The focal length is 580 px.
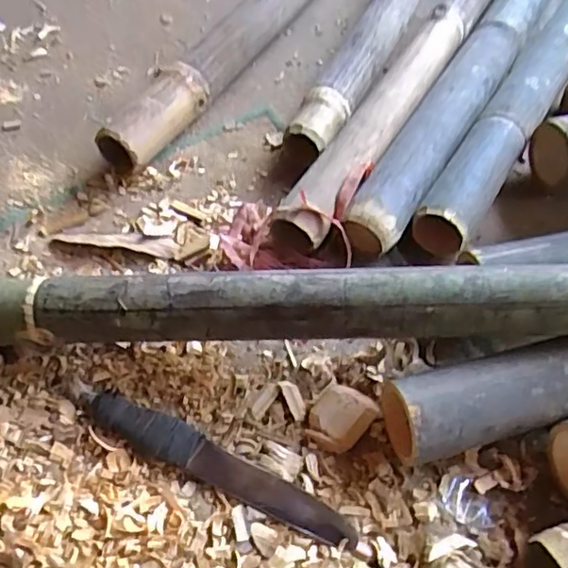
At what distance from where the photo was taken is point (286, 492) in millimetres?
473

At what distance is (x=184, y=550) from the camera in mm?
455

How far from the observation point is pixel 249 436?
1.673 feet

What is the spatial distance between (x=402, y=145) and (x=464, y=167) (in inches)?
2.78

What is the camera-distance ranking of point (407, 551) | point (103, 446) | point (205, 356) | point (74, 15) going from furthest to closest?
point (74, 15) > point (205, 356) > point (103, 446) > point (407, 551)

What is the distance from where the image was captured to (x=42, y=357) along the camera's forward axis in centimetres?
54.8

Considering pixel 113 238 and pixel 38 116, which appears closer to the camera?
pixel 113 238

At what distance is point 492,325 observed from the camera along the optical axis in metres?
0.47

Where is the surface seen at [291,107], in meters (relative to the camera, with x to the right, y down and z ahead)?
(0.009, -0.211, 0.739)

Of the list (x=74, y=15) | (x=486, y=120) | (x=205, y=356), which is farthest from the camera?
(x=74, y=15)

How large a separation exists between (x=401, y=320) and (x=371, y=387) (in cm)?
9.3

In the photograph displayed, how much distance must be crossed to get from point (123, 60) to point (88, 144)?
0.479 feet

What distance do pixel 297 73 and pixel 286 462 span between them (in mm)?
525

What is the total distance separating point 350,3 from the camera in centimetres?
89.3

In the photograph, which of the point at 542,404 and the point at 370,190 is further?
the point at 370,190

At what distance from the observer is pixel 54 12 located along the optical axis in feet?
2.74

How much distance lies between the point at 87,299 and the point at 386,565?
335 mm

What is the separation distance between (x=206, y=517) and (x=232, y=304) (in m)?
0.18

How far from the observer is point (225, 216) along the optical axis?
2.116 feet

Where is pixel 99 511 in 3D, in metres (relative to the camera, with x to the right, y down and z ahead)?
(-0.154, 0.191, 0.466)

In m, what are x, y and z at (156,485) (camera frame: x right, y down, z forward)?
(-0.111, 0.175, 0.485)

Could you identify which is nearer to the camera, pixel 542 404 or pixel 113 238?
pixel 542 404

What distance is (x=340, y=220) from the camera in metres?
0.59
